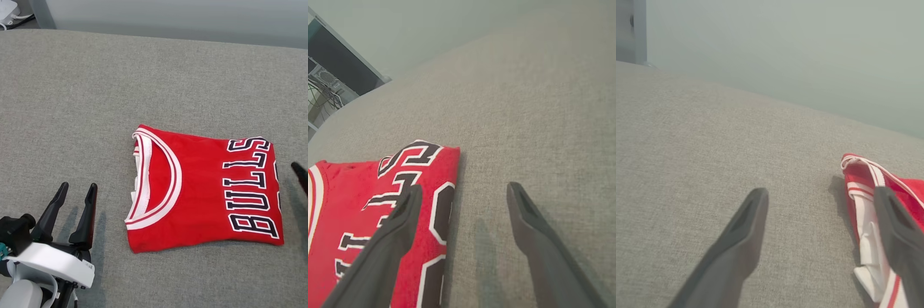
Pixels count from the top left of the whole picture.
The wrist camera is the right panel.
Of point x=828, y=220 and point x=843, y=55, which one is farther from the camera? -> point x=843, y=55
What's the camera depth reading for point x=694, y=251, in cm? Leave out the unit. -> 17.8
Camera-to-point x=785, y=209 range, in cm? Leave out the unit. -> 21.6
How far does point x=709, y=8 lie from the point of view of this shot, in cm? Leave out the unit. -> 58.6
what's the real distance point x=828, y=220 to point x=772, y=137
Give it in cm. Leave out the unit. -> 12.4
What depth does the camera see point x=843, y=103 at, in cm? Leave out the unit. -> 67.8
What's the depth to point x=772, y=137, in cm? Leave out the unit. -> 30.3
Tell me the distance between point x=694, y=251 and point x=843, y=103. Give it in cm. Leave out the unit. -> 58.6
